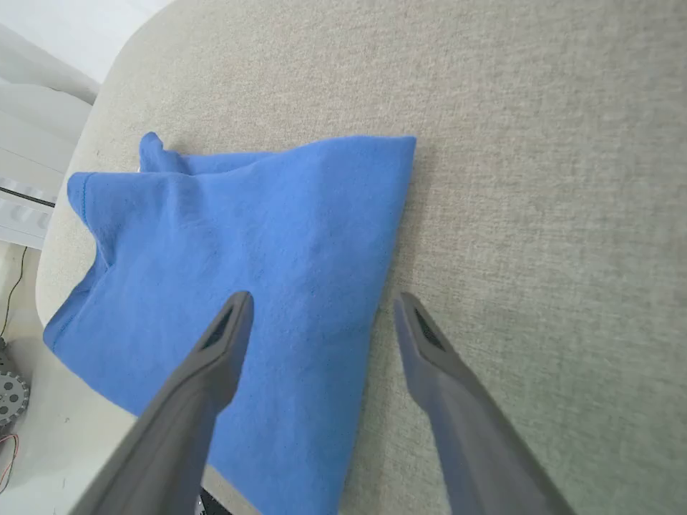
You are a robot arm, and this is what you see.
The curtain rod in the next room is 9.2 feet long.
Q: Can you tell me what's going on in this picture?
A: A blue cloth lies loosely folded on a beige, fabric-covered surface with a rounded corner. Two dark gripper fingers reach in from the bottom of the view. Some white and grey items are partly visible along the left edge.
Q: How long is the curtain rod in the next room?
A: 9.2 feet
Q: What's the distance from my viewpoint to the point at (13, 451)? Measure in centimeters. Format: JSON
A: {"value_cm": 145.6}
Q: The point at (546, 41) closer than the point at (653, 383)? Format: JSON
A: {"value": false}
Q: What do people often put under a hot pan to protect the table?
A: A trivet
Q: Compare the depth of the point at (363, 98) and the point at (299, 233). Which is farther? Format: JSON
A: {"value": "point at (363, 98)"}
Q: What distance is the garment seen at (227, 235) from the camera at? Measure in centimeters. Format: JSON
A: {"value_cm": 17.8}
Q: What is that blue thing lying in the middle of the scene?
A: It looks like a piece of soft cloth, loosely folded.
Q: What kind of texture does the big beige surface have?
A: It has a fine, slightly speckled woven texture.
